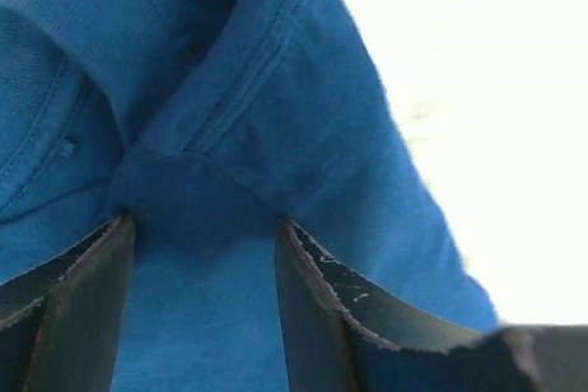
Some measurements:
### The blue cloth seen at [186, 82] within 0.09 m of the fingers' ends? Answer yes or no.
Yes.

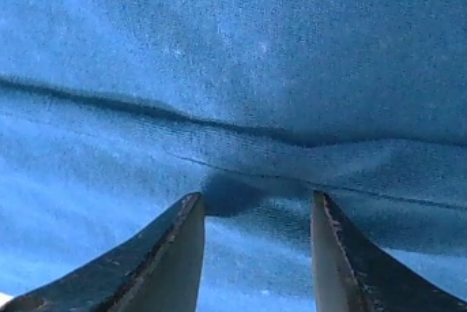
### The blue cloth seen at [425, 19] within 0.05 m of the fingers' ends? Answer yes or no.
No.

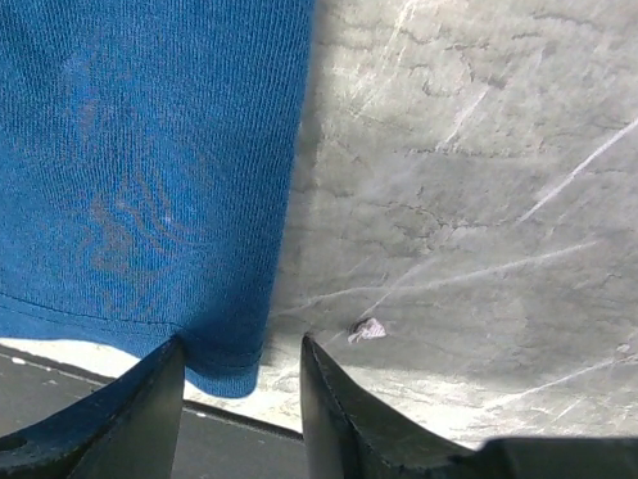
### The blue cloth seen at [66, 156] within 0.1 m of the fingers' ends? Answer yes or no.
Yes.

